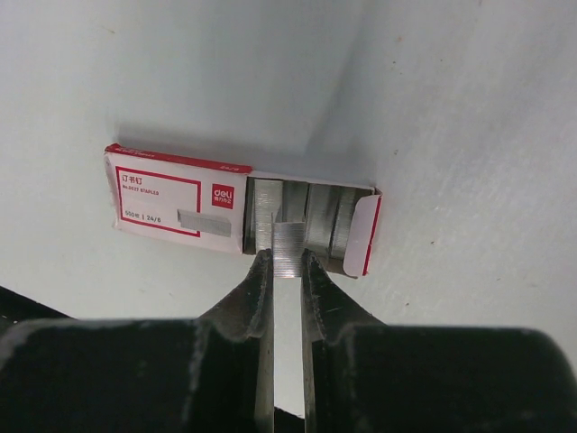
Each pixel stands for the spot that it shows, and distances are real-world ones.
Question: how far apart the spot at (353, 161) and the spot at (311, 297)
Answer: 70 millimetres

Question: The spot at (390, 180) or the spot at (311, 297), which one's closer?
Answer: the spot at (311, 297)

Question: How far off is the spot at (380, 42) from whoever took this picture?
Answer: 126 millimetres

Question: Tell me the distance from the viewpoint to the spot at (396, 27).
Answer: 123 millimetres

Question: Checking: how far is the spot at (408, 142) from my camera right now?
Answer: 136 millimetres

